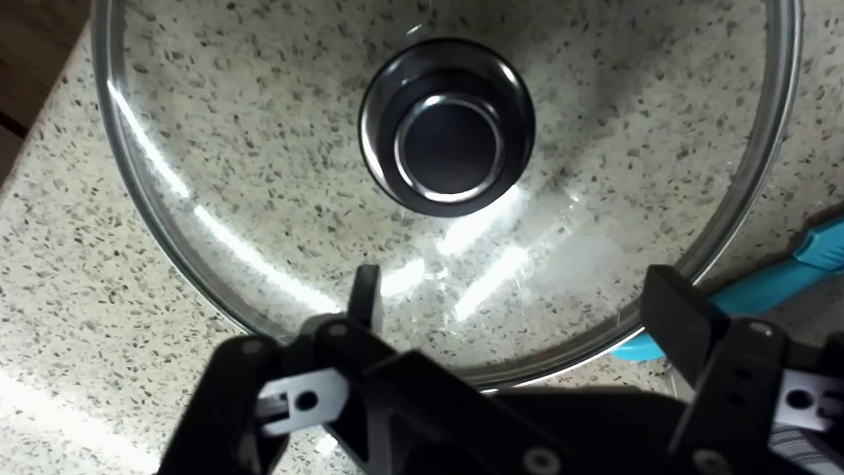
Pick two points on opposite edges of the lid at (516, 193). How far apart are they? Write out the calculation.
Actual size ~ 26.6 cm
Endpoints: (130, 193), (754, 193)
Apparent size = 754 - 130 = 624 px
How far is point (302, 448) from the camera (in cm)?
27.2
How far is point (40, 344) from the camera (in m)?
0.244
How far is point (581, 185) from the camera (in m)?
0.210
